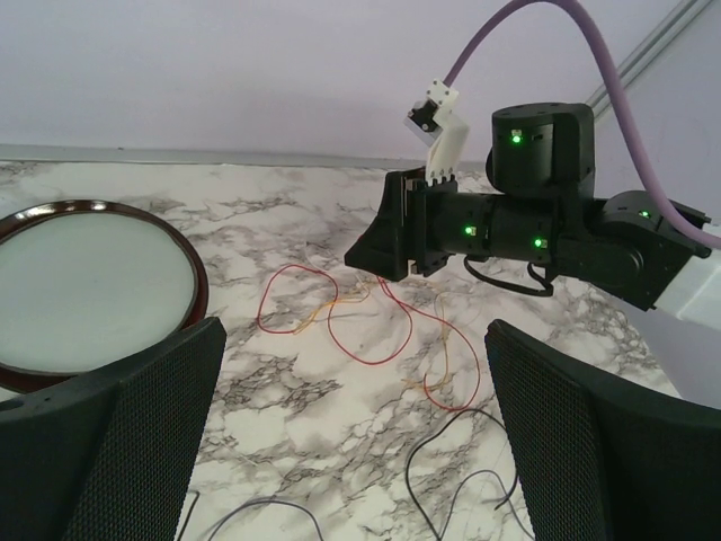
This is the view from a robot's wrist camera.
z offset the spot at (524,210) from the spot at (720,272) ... 0.074 metres
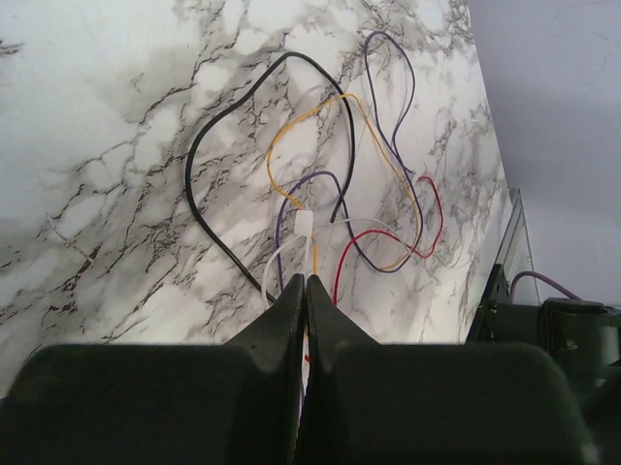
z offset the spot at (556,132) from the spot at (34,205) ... 0.480 metres
